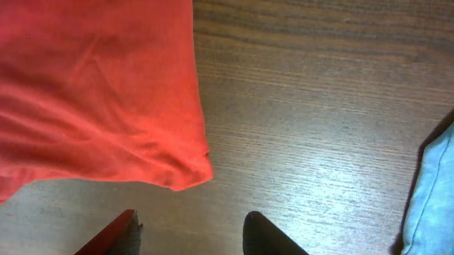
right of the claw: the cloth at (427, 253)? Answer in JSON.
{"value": true}
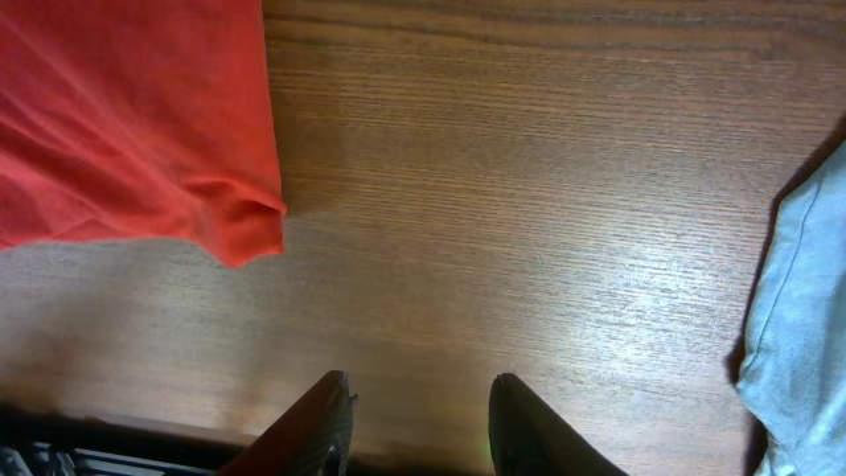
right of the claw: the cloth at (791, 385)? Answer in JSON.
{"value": true}
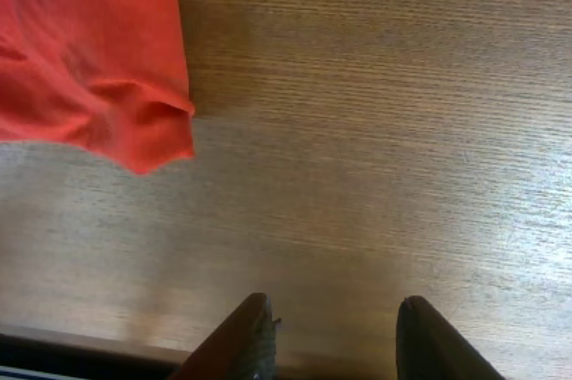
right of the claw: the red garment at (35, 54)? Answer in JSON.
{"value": false}
